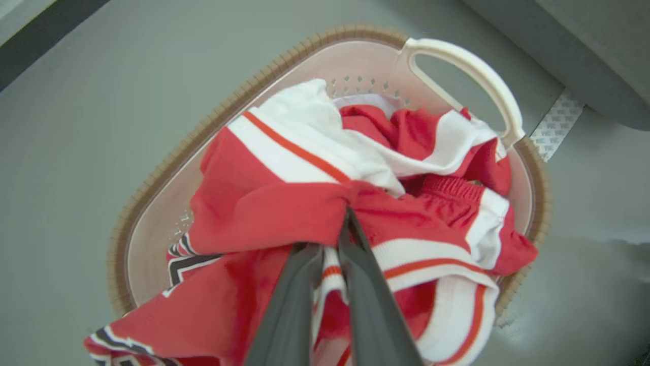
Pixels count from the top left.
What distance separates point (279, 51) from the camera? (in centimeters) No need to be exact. Point (279, 51) sits about 37 cm away.
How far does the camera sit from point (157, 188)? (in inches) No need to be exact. It's about 7 in away.
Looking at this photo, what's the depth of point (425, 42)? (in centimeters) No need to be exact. The camera is 18 cm from point (425, 42).
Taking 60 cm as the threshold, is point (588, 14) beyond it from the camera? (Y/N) N
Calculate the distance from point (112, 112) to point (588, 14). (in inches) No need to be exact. It's about 23 in.
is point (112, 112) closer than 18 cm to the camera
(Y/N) N
